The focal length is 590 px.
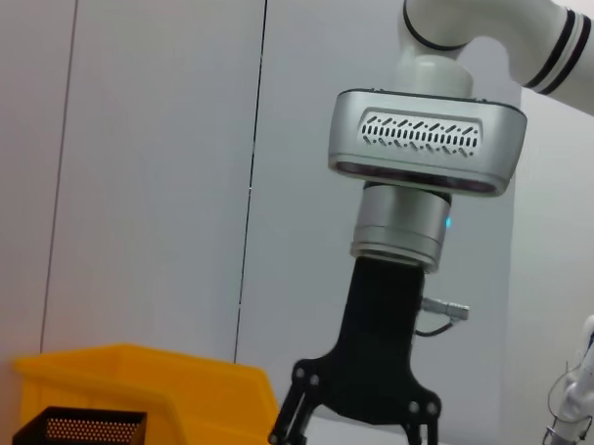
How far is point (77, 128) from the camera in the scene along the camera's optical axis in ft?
2.021

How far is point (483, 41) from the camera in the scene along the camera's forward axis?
0.858m

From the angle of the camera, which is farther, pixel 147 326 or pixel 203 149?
pixel 203 149

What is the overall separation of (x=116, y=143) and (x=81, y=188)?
75 mm

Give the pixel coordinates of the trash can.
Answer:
(155,387)

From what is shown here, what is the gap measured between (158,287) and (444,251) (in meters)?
0.402

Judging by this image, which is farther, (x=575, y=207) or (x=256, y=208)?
(x=575, y=207)

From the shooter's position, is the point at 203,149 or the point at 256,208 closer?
the point at 203,149

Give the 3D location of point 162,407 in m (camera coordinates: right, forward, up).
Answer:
(-0.102, 0.454, -0.141)

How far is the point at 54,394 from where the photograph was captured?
0.515m

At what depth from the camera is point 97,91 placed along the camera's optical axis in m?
0.639

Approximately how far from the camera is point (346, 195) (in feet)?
2.982

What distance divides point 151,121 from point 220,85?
17.4 centimetres

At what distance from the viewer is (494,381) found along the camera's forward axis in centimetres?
82.5

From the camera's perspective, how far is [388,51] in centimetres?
90.1

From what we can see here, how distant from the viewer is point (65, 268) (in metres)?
0.611

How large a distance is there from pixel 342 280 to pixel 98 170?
40.8 centimetres

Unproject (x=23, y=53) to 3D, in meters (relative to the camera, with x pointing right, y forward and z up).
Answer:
(-0.250, 0.549, 0.155)
